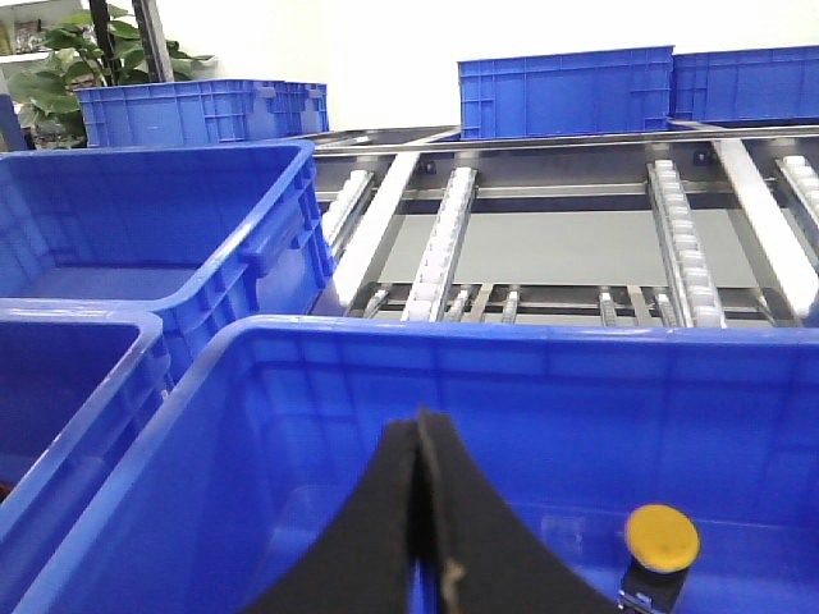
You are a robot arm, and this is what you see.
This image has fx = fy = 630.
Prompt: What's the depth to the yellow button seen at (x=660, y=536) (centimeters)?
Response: About 35.3cm.

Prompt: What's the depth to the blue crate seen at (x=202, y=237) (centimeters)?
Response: About 81.0cm.

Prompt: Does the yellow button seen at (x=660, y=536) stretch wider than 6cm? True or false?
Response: false

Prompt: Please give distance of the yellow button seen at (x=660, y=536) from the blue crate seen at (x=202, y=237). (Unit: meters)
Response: About 0.643m apart.

